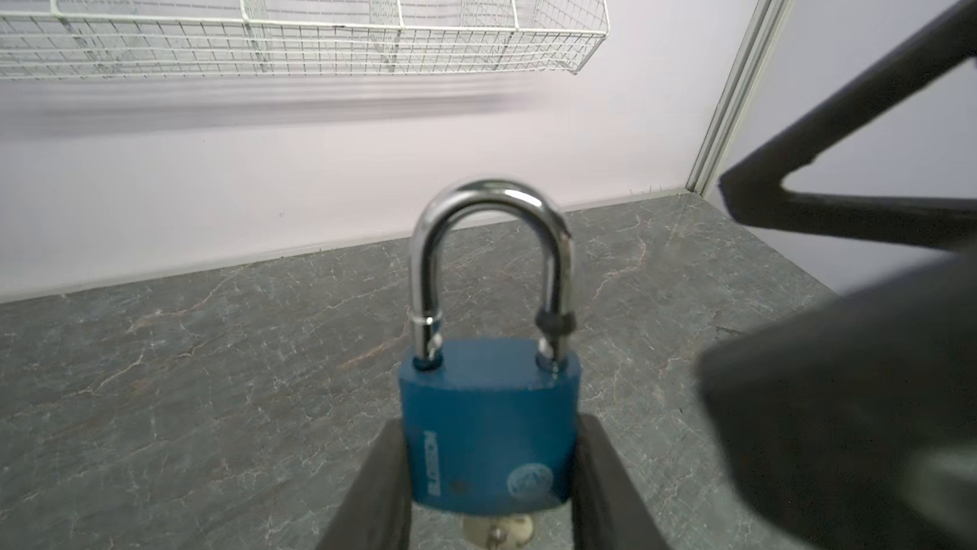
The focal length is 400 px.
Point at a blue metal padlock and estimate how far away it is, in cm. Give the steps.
Pixel: (489, 395)
Endpoints: (479, 514), (504, 181)
Size in the image = √((504 - 479)² + (514 - 181)²) = 334 px
Actual size ≈ 6.7 cm
Distance = focal length × actual size / size in the image = 400 × 6.7 / 334 = 8.0 cm
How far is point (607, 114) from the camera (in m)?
0.685
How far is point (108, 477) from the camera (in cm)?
32.5
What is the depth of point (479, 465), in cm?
8.3
